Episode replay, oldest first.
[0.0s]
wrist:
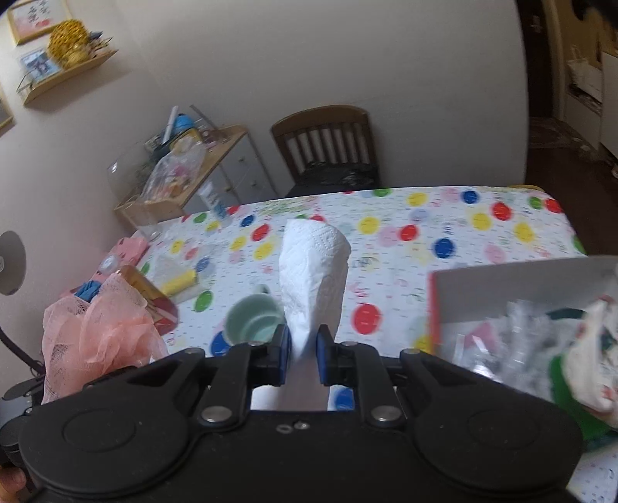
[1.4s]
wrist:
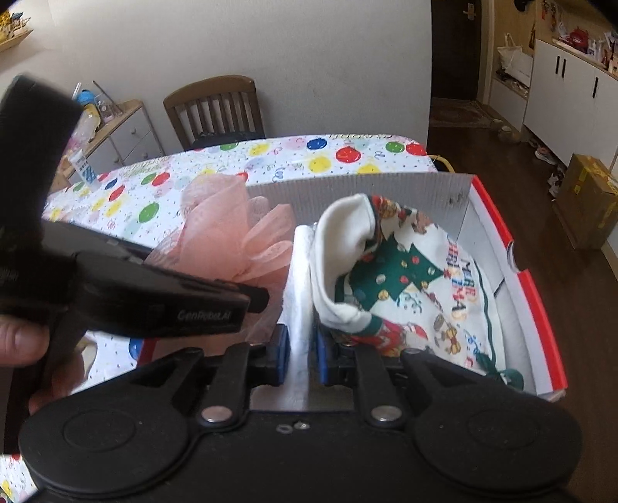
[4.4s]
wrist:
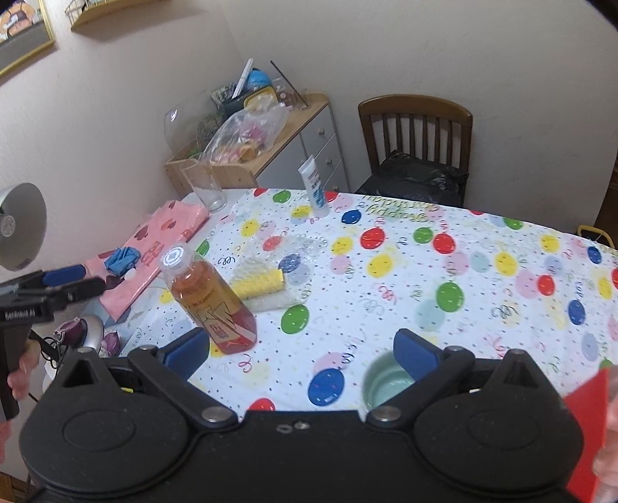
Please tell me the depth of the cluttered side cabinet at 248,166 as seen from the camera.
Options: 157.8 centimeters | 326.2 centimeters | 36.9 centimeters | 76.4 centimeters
76.4 centimeters
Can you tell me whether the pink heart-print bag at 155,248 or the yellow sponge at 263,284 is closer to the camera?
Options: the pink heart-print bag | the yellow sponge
the yellow sponge
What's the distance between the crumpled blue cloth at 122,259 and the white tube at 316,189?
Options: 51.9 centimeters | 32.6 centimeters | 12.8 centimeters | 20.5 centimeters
51.9 centimeters
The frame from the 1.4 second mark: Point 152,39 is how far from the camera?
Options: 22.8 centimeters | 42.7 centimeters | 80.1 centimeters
80.1 centimeters
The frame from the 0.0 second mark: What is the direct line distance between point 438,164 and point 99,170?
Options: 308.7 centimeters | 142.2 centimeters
142.2 centimeters
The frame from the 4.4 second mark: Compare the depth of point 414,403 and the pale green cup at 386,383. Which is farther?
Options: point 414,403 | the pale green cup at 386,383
the pale green cup at 386,383
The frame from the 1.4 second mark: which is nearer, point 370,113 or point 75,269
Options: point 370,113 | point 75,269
point 75,269
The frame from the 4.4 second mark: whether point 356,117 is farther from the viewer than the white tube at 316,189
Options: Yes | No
Yes
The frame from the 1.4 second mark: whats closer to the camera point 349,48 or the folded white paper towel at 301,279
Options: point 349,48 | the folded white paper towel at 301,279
the folded white paper towel at 301,279
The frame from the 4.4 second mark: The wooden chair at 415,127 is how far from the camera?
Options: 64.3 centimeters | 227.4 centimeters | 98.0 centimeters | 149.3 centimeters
98.0 centimeters
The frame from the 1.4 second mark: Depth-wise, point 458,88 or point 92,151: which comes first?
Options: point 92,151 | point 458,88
point 92,151
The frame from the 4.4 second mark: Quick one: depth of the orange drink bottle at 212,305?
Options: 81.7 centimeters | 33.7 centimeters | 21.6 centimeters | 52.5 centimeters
33.7 centimeters
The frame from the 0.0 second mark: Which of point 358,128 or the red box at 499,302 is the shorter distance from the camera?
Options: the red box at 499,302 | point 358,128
the red box at 499,302
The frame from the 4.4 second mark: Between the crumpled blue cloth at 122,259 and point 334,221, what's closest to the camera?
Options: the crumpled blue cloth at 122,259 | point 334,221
point 334,221
